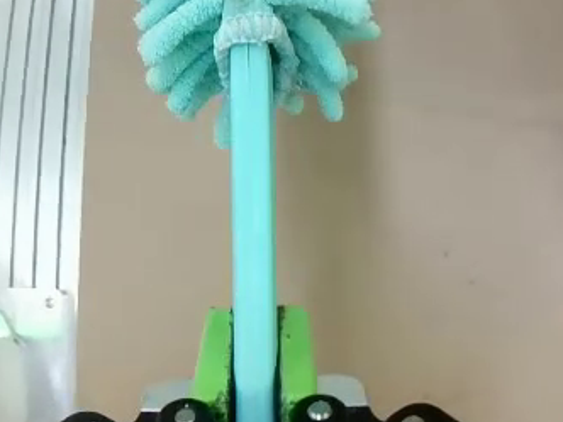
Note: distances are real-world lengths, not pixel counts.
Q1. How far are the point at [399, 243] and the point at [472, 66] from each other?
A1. 5.5 inches

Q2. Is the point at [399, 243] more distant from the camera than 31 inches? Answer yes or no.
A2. No

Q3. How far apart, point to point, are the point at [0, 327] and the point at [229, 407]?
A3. 21.8 inches

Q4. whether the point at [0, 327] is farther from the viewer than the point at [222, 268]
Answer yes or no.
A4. Yes

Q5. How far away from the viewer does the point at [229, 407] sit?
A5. 4.9 inches

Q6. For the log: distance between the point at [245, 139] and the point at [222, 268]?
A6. 12.4 inches

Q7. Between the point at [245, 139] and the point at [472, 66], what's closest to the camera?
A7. The point at [245, 139]

